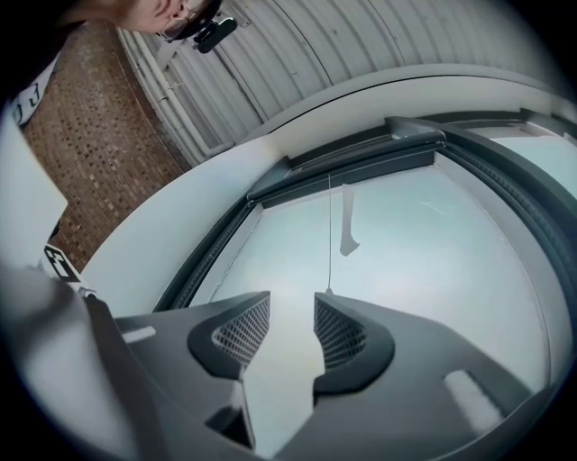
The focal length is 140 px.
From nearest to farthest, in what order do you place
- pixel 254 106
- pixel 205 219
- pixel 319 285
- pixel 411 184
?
pixel 319 285
pixel 411 184
pixel 205 219
pixel 254 106

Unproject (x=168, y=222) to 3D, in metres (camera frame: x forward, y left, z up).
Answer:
(0.362, 0.403, 0.009)

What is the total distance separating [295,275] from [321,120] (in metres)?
1.092

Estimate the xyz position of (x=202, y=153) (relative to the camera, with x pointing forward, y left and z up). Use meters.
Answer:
(1.238, 0.956, 0.796)

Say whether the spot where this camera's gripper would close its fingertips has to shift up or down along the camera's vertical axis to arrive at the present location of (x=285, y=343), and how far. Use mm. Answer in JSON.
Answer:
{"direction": "down", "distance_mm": 145}

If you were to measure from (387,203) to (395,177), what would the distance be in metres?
0.138

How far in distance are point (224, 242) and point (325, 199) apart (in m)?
0.390

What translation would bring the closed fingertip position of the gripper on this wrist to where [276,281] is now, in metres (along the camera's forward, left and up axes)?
(0.191, 0.023, -0.075)

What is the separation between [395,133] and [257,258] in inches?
42.13

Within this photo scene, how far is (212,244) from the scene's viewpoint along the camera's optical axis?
1.467 feet

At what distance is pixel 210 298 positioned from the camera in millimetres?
359

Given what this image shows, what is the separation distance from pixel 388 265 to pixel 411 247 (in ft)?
0.196

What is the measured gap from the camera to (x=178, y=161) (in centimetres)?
127.3

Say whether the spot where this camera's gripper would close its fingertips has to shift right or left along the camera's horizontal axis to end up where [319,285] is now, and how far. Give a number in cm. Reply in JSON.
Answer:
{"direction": "right", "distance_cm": 6.4}

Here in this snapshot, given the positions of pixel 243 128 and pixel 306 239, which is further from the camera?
pixel 243 128

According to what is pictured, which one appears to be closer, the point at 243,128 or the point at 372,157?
the point at 372,157

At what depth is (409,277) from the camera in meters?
0.166

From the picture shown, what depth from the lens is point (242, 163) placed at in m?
0.697

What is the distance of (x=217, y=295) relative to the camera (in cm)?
35.5

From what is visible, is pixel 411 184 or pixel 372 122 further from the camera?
pixel 372 122

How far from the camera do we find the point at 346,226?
1.041 ft

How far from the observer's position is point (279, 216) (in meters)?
0.523

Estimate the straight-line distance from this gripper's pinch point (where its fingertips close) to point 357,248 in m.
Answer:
0.210

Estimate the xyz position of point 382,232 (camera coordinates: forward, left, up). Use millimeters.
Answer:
(253, -197, -15)

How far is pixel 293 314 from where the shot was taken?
22.0 centimetres

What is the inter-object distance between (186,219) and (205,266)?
18.8 centimetres

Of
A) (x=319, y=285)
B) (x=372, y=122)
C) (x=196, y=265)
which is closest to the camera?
(x=319, y=285)
